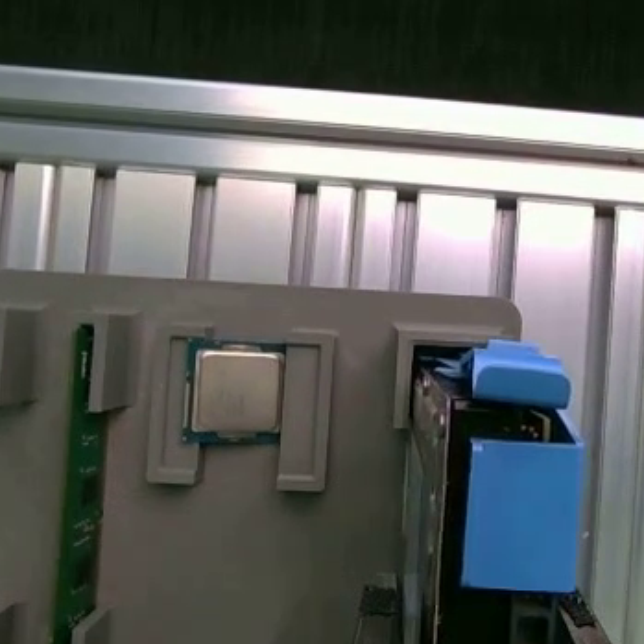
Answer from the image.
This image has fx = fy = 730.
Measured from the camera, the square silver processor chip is 10 inches away.
